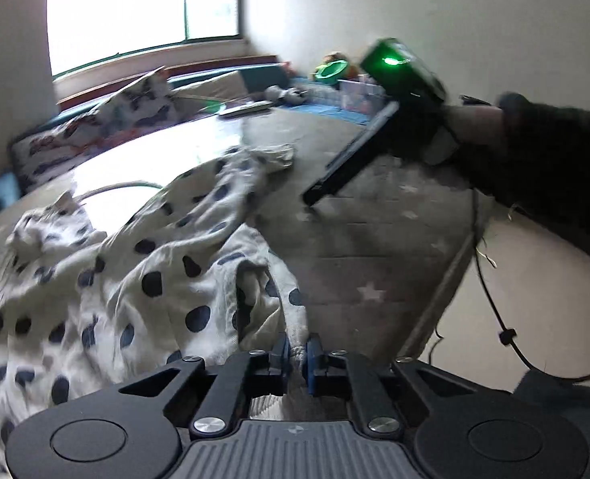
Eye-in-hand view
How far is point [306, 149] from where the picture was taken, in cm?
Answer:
Roughly 48.8 centimeters.
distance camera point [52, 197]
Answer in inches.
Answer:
Maybe 17.2 inches.
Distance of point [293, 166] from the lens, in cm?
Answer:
It's 43.0 centimeters away.
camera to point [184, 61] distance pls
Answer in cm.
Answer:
Its depth is about 242.4 centimeters.
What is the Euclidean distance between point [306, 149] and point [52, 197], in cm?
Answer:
It's about 49.6 centimeters.
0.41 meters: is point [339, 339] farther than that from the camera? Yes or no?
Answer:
No
